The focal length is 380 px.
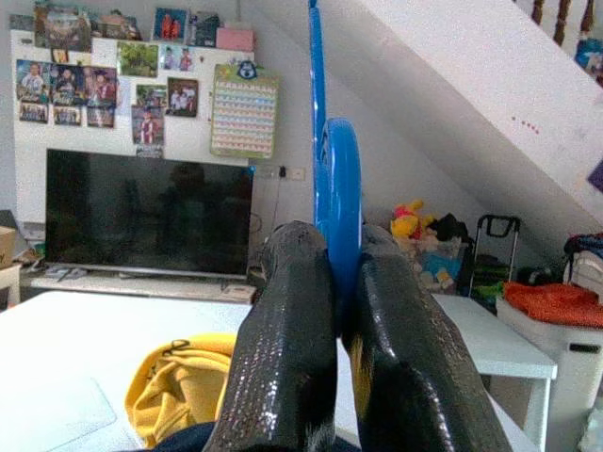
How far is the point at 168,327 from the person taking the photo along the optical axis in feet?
2.01

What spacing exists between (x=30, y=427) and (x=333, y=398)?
42.9 cm

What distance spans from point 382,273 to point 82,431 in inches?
16.16

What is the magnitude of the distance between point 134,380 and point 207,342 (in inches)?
2.62

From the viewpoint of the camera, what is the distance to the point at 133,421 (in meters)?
0.30

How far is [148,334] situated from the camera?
579mm

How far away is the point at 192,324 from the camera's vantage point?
637 millimetres

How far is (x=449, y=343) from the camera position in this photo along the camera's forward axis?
0.06 metres

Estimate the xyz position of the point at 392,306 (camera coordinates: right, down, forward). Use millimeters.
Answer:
(15, 14, 65)

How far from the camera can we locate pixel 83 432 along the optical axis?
14.16 inches

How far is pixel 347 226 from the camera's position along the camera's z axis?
7.6 cm

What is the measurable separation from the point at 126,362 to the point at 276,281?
19.90 inches

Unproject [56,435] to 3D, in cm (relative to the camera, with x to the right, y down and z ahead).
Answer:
(-22.6, 19.8, 35.3)

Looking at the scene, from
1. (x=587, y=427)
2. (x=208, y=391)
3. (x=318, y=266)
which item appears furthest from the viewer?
(x=587, y=427)

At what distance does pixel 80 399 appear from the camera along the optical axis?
40.7 cm

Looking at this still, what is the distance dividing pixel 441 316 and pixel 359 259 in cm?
1.9

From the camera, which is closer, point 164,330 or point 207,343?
point 207,343

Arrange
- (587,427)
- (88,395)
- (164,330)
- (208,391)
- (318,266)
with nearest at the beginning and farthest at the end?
(318,266) < (208,391) < (88,395) < (164,330) < (587,427)

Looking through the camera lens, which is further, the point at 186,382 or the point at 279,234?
the point at 186,382

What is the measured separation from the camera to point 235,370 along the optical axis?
6.1cm

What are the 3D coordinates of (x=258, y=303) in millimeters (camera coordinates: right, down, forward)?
(-8, 15, 71)

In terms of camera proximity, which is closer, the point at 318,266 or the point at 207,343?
the point at 318,266

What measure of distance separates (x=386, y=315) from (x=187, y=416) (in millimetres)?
286
